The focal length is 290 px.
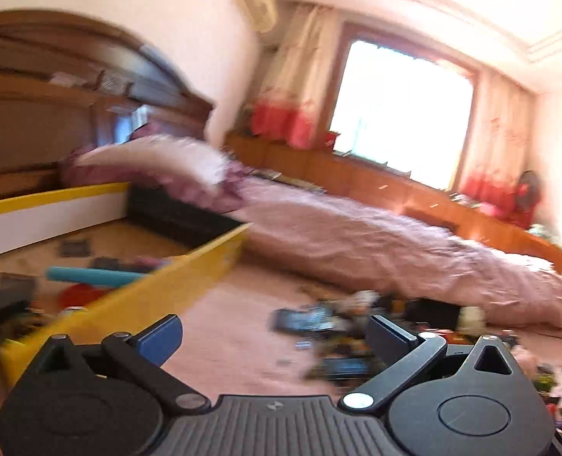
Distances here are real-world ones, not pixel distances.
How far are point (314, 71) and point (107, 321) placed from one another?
2916 millimetres

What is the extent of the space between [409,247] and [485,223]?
220.4cm

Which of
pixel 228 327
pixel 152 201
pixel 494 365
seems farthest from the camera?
pixel 152 201

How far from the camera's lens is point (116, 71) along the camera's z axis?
96.5 centimetres

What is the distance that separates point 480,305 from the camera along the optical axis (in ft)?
1.829

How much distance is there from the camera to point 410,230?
79.3 centimetres

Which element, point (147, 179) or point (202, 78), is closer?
point (147, 179)

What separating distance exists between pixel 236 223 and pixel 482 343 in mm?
533

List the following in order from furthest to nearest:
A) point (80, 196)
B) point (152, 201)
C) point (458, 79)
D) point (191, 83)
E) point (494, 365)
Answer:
point (458, 79) > point (191, 83) > point (152, 201) > point (80, 196) > point (494, 365)

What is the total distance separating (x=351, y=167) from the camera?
245.7cm

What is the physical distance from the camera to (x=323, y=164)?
8.138 ft

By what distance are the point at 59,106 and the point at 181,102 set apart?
100.8 cm

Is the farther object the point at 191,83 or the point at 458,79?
the point at 458,79

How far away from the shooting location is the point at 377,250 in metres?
0.654

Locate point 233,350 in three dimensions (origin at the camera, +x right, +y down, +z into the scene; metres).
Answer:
(-0.056, 0.145, 0.313)

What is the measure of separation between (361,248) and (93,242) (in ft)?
1.891

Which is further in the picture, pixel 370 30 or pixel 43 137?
pixel 370 30

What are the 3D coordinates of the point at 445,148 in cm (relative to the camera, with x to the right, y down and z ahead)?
(179.0, -90.0, 265.7)

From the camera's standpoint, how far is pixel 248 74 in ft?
8.460

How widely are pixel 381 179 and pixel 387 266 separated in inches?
79.16

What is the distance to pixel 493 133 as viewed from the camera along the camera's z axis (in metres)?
2.341

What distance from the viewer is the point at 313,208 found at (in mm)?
738

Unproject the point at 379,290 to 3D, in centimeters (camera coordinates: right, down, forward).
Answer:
(21.6, 13.4, 58.4)
